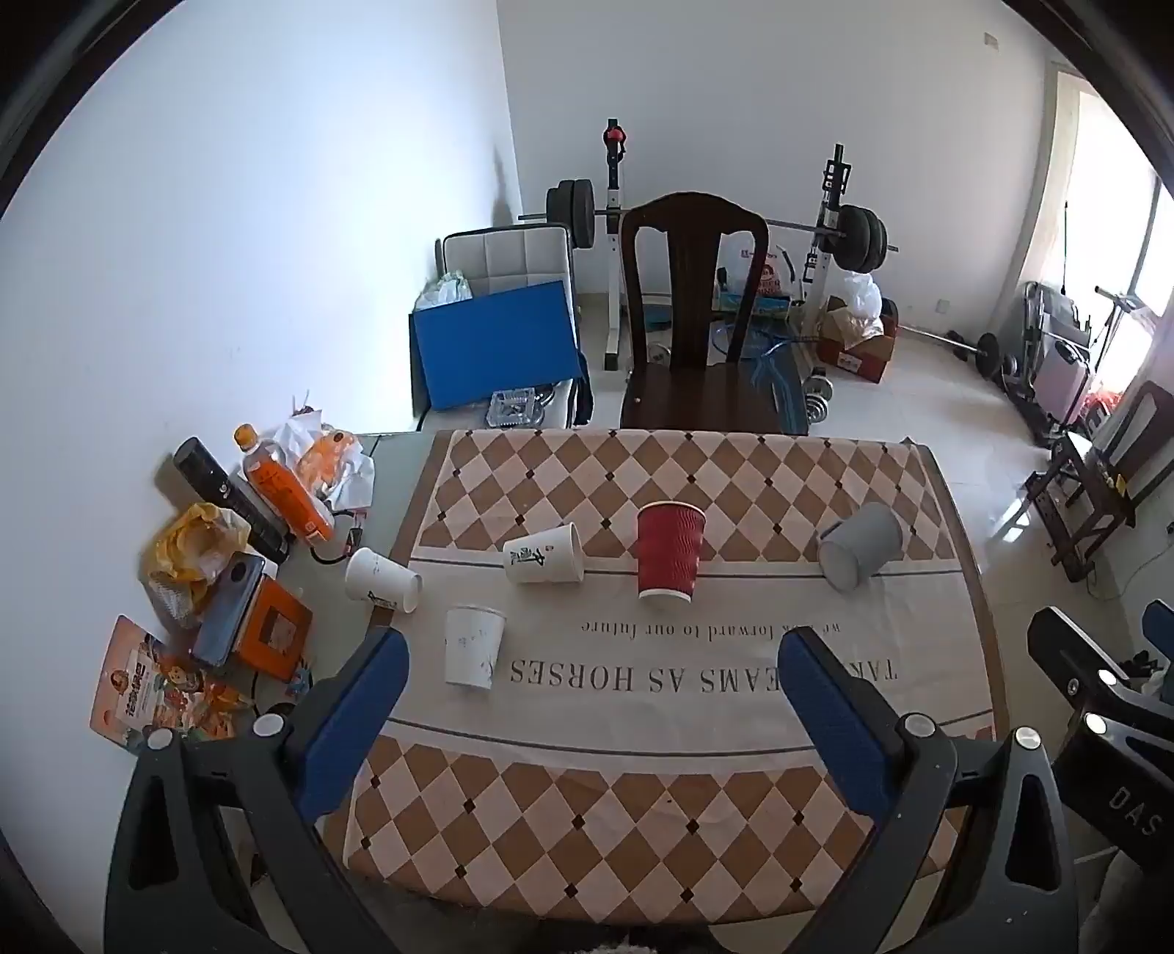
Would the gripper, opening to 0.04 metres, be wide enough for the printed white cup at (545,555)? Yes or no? No
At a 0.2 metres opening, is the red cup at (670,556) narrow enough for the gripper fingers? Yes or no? Yes
